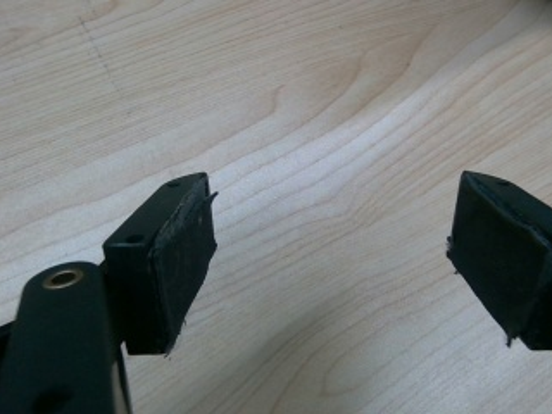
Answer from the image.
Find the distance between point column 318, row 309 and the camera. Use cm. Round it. I'd say 15cm.
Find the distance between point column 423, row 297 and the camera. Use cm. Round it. I'd say 15cm.
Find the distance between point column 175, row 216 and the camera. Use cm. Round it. I'd say 8cm.
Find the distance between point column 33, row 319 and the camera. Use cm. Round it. I'd say 6cm.
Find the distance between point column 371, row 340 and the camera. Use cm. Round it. I'd say 14cm.
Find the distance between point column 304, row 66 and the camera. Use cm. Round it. I'd say 20cm.
